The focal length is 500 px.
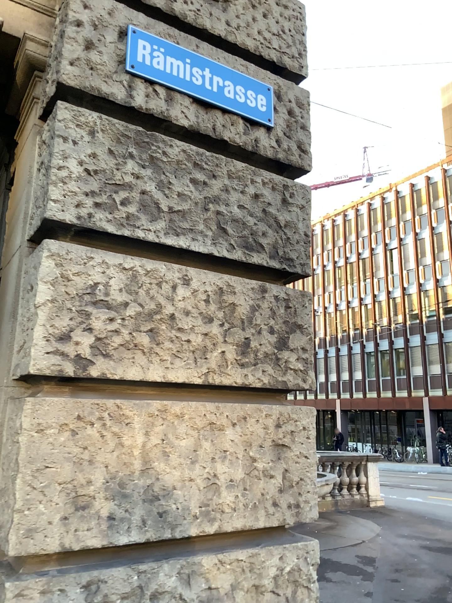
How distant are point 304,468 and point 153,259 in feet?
3.33

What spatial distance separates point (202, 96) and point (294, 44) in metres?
0.68

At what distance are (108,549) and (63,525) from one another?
0.24m

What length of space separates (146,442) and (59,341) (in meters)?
0.45

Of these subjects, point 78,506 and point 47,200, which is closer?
point 78,506

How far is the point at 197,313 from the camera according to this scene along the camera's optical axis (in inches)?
74.2

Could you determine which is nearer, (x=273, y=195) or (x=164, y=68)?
(x=164, y=68)

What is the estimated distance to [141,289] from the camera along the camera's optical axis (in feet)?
5.81

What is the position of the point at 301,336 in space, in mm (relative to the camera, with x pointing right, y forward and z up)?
(322, 2104, -176)

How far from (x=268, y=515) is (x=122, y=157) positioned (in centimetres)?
144

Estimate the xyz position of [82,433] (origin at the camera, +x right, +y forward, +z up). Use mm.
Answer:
(-448, 1566, -434)

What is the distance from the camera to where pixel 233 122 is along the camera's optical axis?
7.02 feet

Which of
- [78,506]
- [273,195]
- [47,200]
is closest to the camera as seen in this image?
[78,506]

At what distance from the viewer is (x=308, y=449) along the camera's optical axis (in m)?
2.01

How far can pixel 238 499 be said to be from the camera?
5.96 feet

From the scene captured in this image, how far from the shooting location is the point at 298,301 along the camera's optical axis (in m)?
2.13

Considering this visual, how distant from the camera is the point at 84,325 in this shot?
163 cm

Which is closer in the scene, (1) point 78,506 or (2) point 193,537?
(1) point 78,506

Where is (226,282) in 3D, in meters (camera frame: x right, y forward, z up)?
(0.00, 1.98, 0.05)

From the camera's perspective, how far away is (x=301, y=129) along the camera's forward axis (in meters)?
2.32

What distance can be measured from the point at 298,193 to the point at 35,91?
1.21 metres

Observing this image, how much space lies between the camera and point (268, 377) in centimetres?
199

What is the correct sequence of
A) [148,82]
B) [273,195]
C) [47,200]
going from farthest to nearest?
[273,195]
[148,82]
[47,200]
